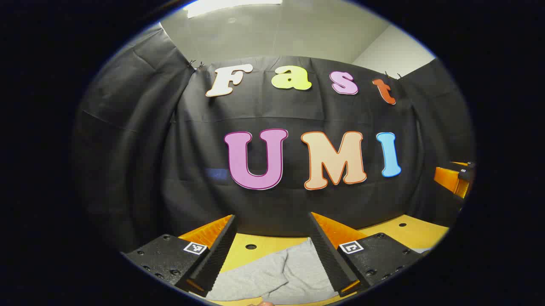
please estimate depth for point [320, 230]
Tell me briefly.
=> That's 9.8 centimetres.
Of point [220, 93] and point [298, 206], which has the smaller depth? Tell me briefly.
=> Looks like point [298, 206].
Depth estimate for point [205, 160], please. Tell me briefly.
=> Depth: 64.9 centimetres.
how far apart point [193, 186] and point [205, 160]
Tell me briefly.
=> They're about 17.4 centimetres apart.
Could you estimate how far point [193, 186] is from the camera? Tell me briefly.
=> I'd say 62.4 centimetres.
